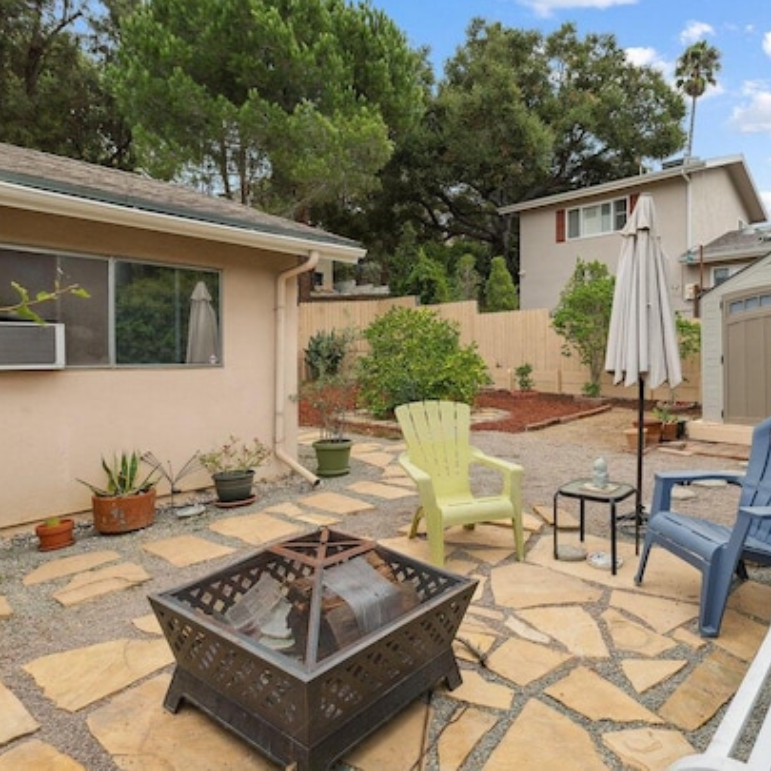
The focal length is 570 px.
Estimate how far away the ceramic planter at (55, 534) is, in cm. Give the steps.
Edges: (35, 534), (74, 534)
Physical size ≈ 27.0 cm
Apparent size = 74 - 35 = 39 px
Distance = focal length * physical size / apparent size = 570 * 27.0 / 39 = 394.6 cm
